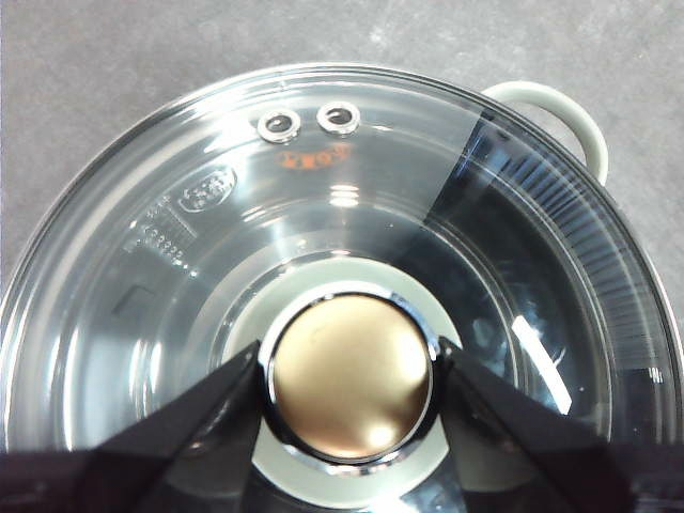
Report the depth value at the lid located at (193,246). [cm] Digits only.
21.3

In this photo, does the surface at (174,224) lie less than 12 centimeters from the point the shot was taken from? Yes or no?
No

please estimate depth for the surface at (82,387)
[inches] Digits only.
7.3

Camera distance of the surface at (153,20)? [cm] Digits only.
36.6

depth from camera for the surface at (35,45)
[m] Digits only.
0.359

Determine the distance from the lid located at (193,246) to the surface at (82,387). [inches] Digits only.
2.7

